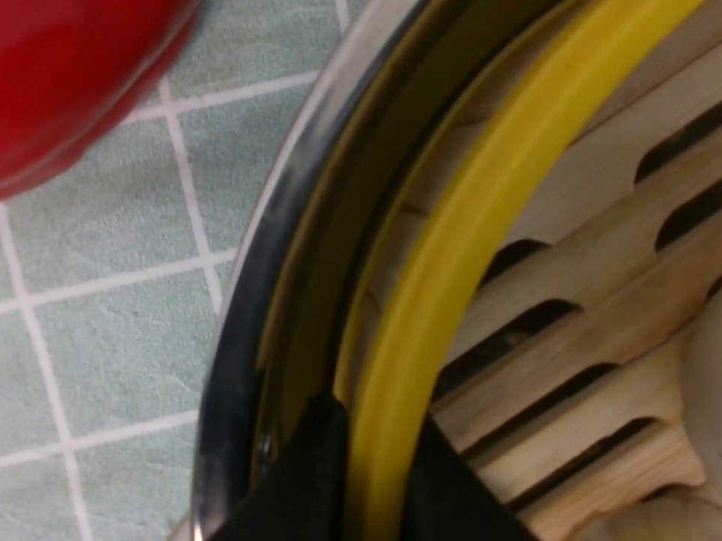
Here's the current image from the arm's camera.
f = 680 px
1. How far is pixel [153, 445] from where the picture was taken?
About 15.6 centimeters
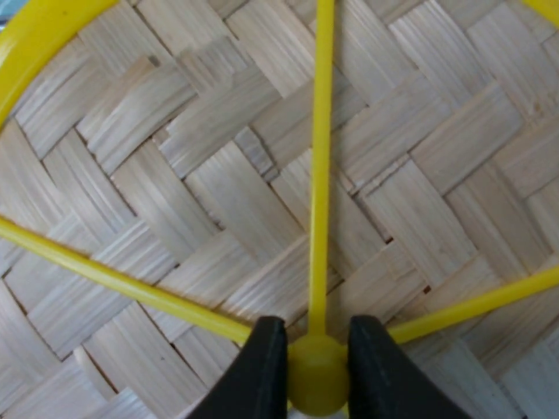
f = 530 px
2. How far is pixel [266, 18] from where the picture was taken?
About 13.3 centimeters
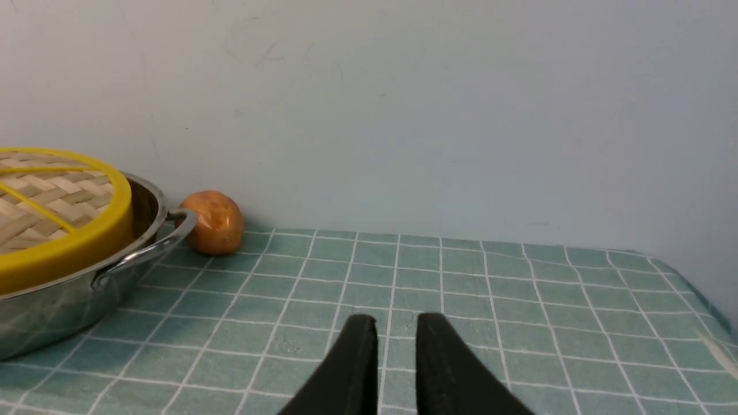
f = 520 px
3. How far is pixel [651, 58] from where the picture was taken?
About 47.9 centimeters
